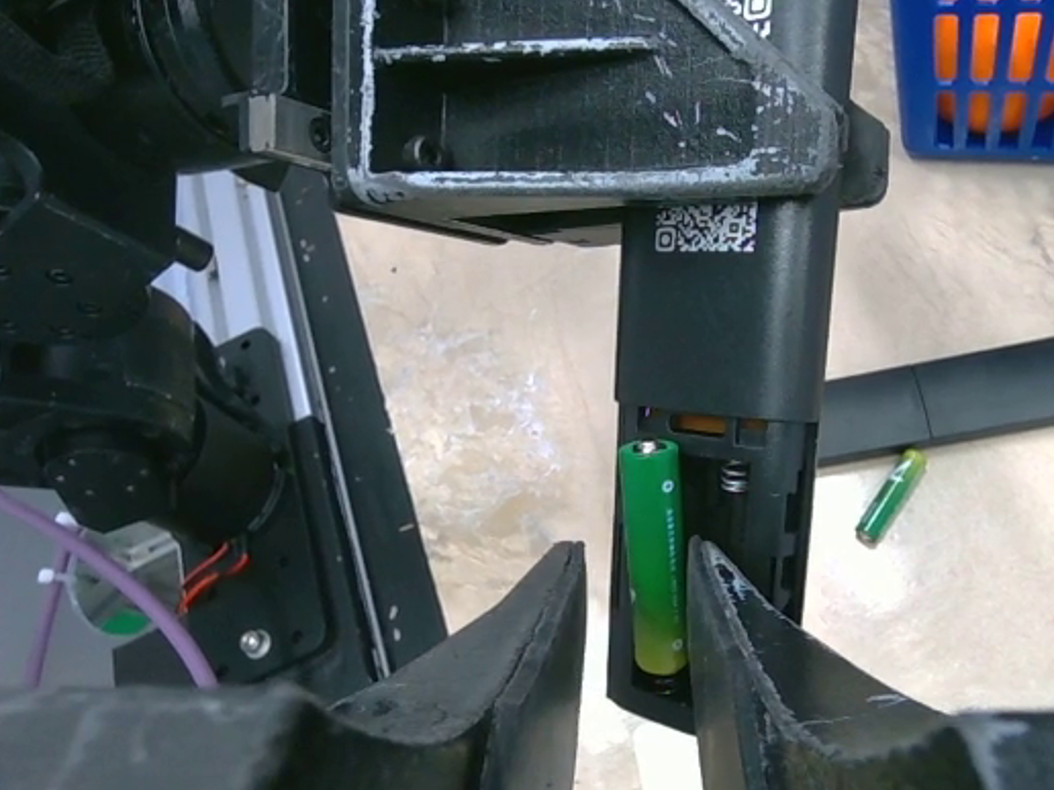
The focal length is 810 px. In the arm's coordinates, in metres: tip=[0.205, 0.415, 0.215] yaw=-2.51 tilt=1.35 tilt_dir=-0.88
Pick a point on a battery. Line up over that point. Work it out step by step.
Battery: pixel (650, 460)
Spot straight below the gripper: (633, 558)
Offset right in the picture ≈ 0.008 m
Offset up in the picture ≈ 0.010 m
Picture right, in the arm's axes = (cos(yaw), sin(yaw)) = (cos(-2.51), sin(-2.51)) = (-0.807, -0.590)
Picture up, in the arm's axes = (-sin(yaw), cos(yaw)) = (0.590, -0.807)
Move = offset right × picture right + offset up × picture up = 0.008 × (-0.807, -0.590) + 0.010 × (0.590, -0.807) = (-0.001, -0.013) m
Target = tip + move = (0.205, 0.415) + (-0.001, -0.013) = (0.204, 0.402) m
Distance to move = √((-0.001)² + (-0.013)²) = 0.013 m
Already lined up (within 0.02 m)? 0.013 < 0.02, so yes
